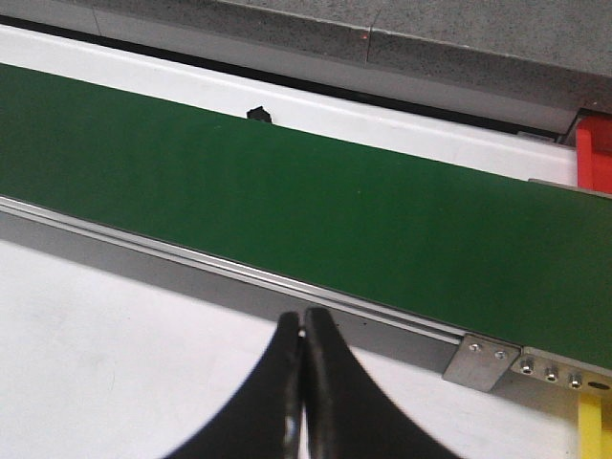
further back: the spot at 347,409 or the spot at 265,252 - The spot at 265,252
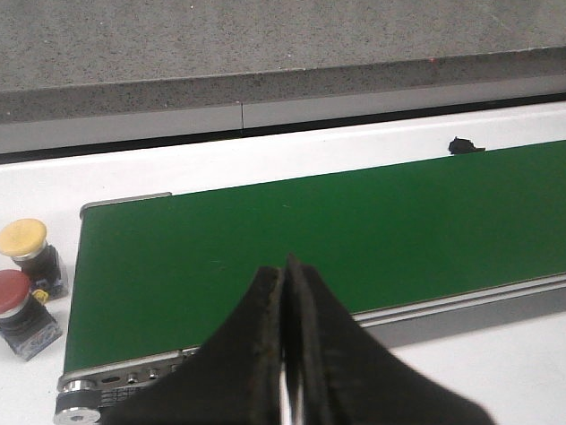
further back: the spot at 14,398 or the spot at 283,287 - The spot at 14,398
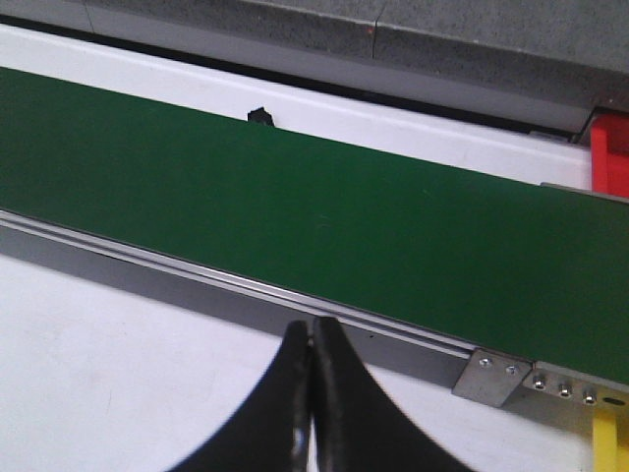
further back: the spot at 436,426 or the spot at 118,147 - The spot at 118,147
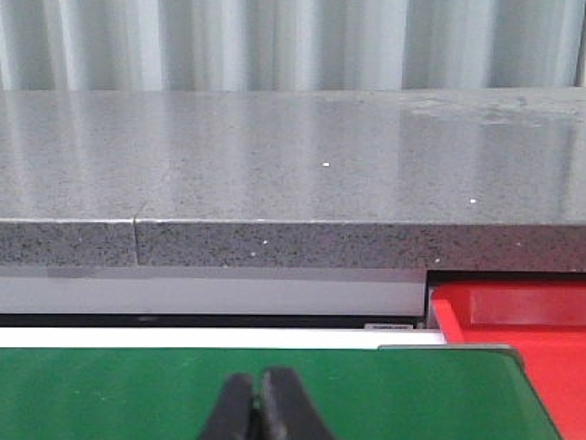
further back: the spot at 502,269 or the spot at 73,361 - The spot at 502,269
